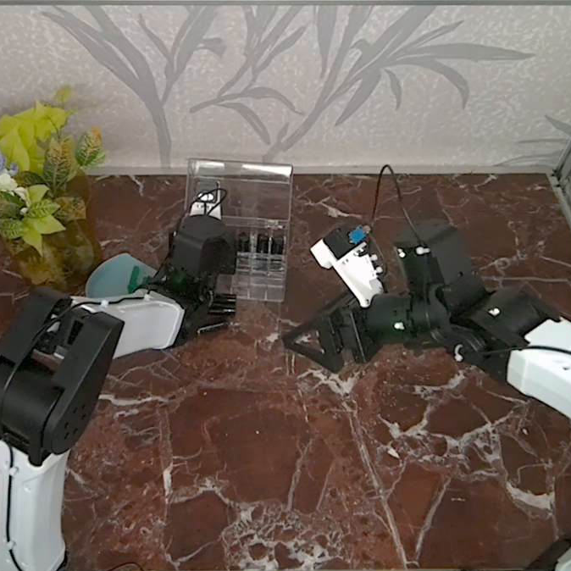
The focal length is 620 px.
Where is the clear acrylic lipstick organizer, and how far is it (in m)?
(257, 211), 1.174 m
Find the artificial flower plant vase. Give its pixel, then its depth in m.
(19, 180), 0.905 m
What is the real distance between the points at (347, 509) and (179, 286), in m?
0.375
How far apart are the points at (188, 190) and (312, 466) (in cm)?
56.0
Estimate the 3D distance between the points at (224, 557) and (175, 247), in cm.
40.2
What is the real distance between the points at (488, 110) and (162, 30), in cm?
61.9
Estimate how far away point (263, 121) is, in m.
1.190
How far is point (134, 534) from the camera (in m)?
0.816
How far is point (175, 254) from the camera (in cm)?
78.5
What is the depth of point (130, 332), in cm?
63.7
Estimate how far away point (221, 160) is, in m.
1.240
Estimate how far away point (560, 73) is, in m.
1.112
